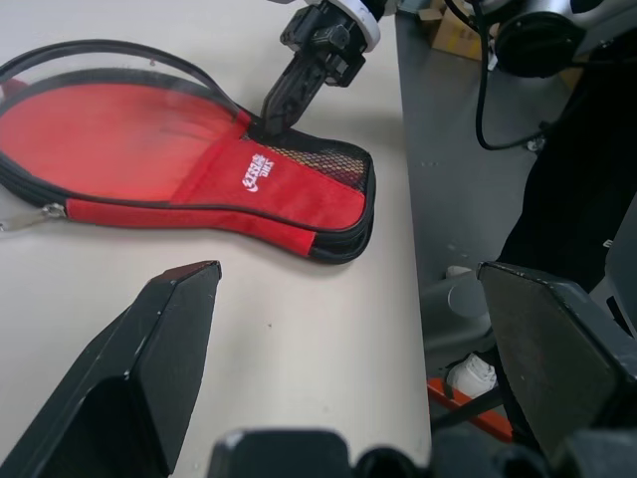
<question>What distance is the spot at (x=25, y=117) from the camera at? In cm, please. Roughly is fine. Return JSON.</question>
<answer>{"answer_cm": 26}</answer>
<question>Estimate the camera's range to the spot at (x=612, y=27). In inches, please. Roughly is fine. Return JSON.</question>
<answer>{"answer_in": 10}</answer>
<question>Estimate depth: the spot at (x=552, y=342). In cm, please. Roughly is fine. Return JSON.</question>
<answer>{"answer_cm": 7}</answer>
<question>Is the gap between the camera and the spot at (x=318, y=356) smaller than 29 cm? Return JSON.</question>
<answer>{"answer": true}</answer>
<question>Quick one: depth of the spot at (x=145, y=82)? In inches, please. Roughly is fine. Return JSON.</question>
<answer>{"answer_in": 13}</answer>
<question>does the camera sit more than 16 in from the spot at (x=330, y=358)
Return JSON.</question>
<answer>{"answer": false}</answer>
